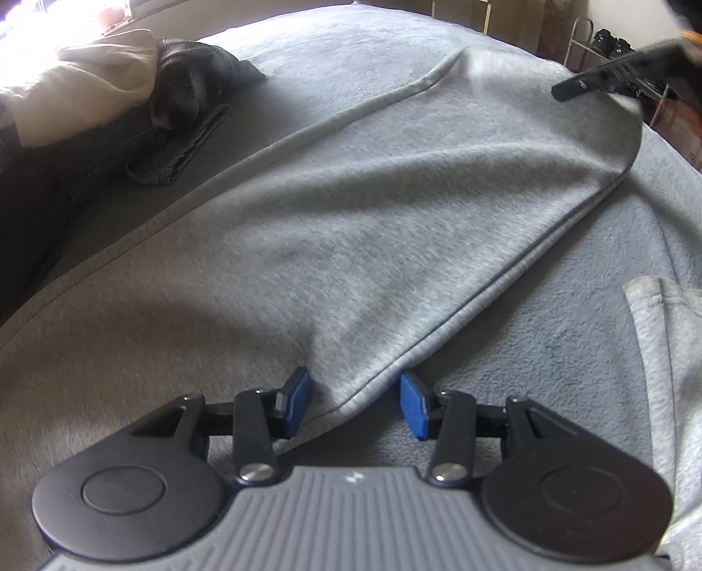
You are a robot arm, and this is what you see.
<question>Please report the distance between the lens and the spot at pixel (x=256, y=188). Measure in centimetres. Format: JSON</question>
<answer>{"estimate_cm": 20.8}</answer>
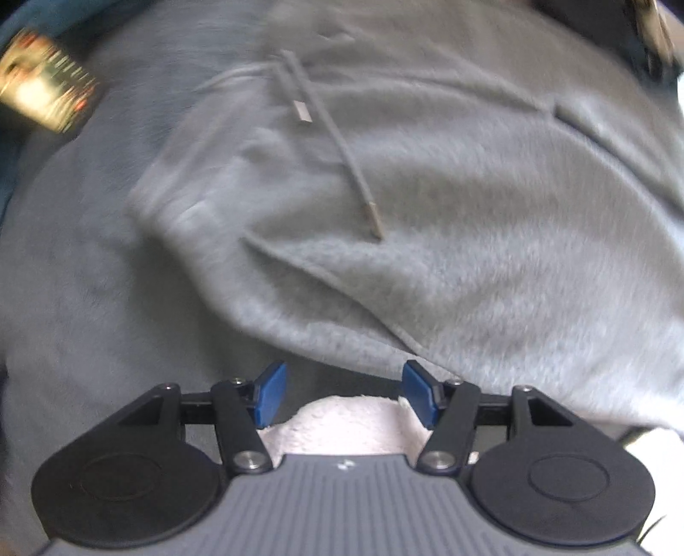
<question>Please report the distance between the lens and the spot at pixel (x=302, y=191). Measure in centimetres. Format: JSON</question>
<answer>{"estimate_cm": 17.0}</answer>
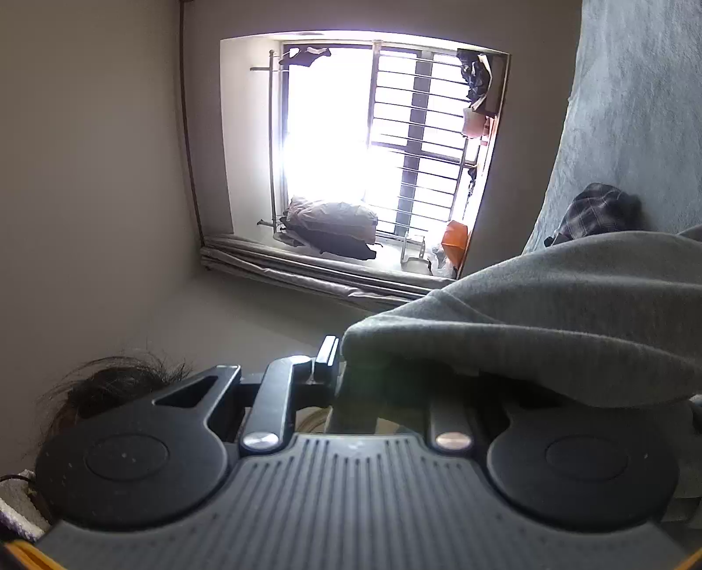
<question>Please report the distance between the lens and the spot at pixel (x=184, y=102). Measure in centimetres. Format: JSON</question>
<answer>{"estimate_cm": 198.7}</answer>
